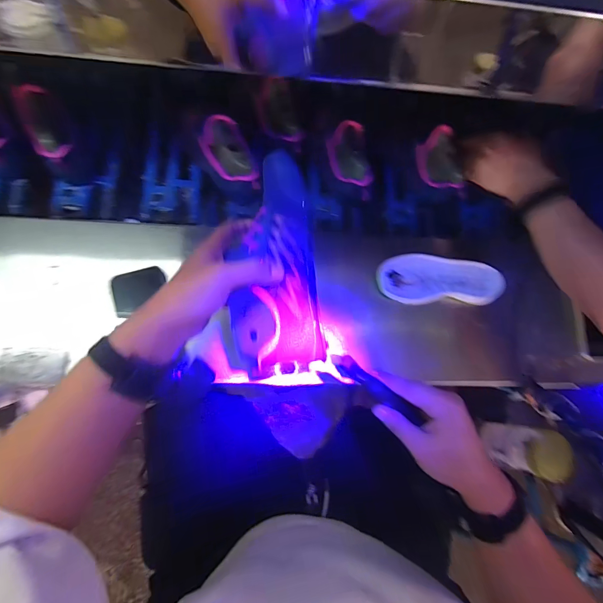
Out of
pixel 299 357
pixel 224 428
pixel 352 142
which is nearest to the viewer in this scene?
pixel 299 357

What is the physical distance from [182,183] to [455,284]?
0.496 meters

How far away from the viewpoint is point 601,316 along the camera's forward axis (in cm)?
44.0

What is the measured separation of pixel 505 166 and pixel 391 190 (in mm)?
187

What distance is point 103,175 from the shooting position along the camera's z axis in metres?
0.598

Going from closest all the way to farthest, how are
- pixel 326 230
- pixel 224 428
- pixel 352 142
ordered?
pixel 352 142 < pixel 326 230 < pixel 224 428

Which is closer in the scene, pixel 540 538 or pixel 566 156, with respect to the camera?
pixel 540 538

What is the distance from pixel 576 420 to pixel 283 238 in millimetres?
450

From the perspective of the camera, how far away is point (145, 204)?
59.3 centimetres

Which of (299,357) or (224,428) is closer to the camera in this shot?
(299,357)

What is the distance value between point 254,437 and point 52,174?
59.7cm

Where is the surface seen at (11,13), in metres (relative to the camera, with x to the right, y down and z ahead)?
(-0.507, -0.504, 0.606)

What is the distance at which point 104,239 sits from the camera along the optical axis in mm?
563

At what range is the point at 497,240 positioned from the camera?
616 millimetres

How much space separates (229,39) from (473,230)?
1.691 ft

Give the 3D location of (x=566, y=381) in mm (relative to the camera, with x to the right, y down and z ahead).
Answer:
(435, 132, 571)

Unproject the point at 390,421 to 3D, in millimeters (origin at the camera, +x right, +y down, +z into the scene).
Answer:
(97, 131, 379)

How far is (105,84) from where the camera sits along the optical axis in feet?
1.954

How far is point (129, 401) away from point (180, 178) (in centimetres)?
43.2

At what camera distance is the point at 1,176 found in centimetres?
57.9

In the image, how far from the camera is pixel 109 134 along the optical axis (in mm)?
604

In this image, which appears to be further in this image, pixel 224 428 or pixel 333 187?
pixel 224 428

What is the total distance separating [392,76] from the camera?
2.331ft
